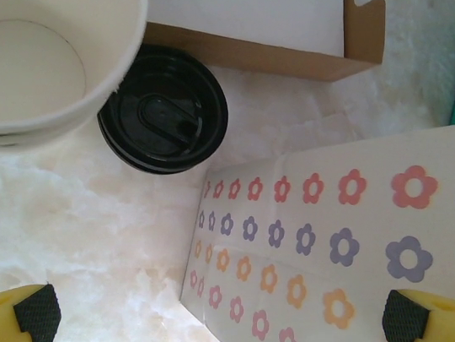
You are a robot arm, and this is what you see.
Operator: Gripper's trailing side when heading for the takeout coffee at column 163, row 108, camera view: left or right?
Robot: Right
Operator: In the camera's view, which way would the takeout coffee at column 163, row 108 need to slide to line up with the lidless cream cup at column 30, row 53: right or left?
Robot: Left
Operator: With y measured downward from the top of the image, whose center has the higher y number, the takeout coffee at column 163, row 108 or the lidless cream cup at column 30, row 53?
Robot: The takeout coffee
